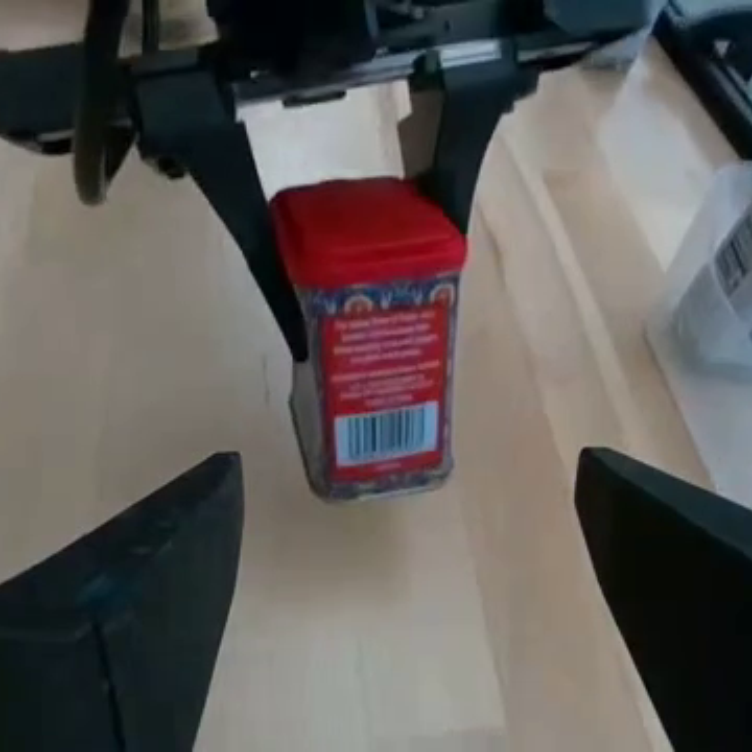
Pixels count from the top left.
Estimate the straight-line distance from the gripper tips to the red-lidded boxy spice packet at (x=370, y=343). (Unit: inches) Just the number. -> 2.9
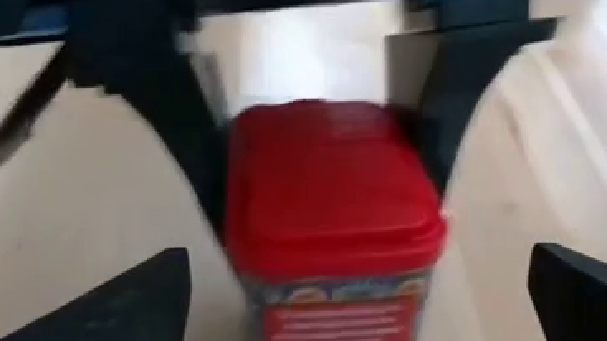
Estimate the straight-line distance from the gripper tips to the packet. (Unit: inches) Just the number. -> 0.3
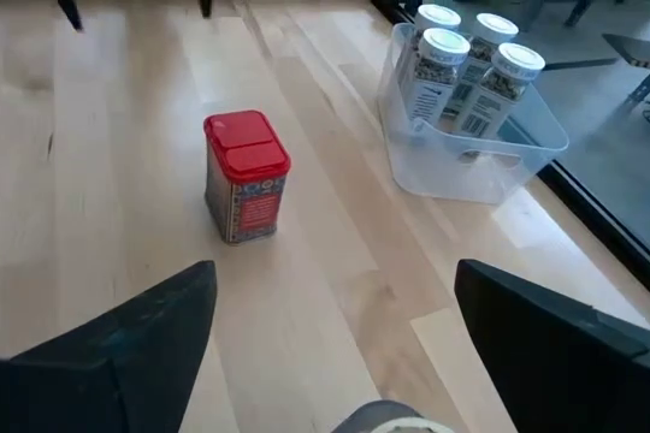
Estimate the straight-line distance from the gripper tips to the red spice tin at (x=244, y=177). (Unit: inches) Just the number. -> 6.3
